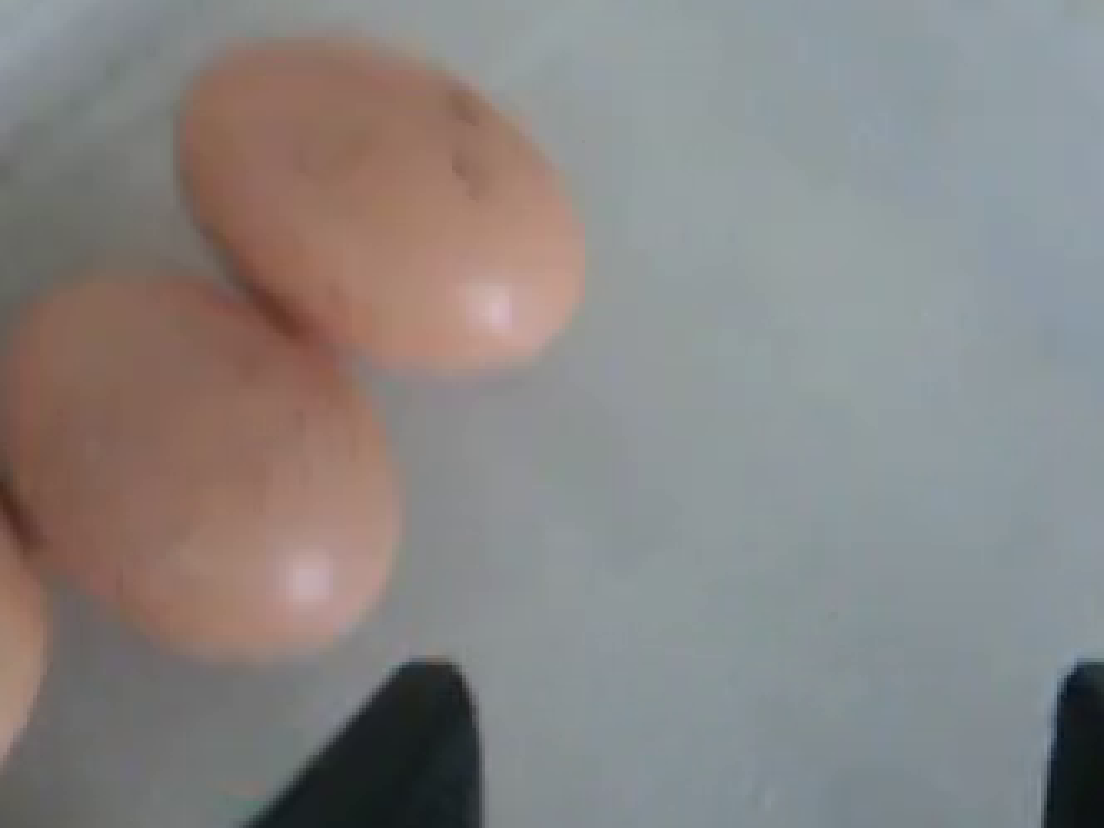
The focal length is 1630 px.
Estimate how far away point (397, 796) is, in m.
0.095
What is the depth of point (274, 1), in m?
0.255
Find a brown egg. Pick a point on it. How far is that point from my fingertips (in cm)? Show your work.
Where the fingertips would meet: at (786, 778), depth ≈ 12.0 cm
Brown egg: at (367, 191), depth ≈ 20.8 cm
Forward = object depth − fingertip depth = 20.8 − 12.0 = 8.8 cm
Right of the fingertips ≈ -5.3 cm
Down from the fingertips ≈ -5.1 cm
Straight-line distance = √(forward² + right² + down²) = √(8.8² + (-5.3)² + (-5.1)²) = 11.5 cm
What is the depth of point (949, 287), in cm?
29.5
